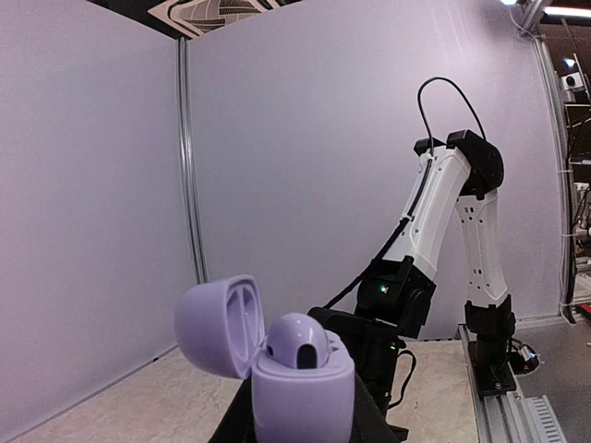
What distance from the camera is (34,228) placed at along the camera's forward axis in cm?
49.5

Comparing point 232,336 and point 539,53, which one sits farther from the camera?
point 539,53

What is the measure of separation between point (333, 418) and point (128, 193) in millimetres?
814

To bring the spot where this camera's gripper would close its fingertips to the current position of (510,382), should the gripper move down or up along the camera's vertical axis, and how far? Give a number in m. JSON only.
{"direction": "down", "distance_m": 0.225}

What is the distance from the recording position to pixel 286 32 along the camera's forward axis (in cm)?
81.2

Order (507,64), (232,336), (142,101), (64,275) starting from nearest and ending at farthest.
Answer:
(232,336) < (64,275) < (507,64) < (142,101)

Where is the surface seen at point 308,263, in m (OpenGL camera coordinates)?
(0.033, -0.109, -0.857)

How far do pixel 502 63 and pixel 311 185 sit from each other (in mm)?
591

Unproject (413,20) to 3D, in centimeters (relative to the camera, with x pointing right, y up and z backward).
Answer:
(29.9, 51.6, -68.9)

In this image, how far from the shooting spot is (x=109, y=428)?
426 millimetres

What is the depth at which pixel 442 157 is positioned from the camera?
1.288ft

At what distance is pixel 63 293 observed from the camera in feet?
1.78

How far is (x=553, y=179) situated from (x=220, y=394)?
880mm

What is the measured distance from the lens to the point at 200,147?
3.105ft

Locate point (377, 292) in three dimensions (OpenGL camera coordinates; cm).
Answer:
(8.9, -7.7, -34.8)

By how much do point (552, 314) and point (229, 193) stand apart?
945 millimetres

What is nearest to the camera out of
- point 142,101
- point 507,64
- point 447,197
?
point 447,197

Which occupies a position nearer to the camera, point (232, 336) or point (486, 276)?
point (232, 336)

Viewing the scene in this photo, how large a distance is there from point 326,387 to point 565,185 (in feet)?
2.69

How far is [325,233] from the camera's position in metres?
0.83

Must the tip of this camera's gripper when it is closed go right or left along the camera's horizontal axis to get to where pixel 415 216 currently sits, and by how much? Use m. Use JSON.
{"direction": "right", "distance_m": 0.139}

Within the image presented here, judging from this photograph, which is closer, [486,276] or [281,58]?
[486,276]

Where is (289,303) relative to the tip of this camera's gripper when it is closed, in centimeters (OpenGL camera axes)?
(-2.1, -17.4, -79.5)

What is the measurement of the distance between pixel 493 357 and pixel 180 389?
0.61 meters

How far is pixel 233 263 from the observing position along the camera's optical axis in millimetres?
943

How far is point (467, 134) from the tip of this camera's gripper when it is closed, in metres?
0.41

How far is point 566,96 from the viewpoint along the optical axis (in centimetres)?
55.1
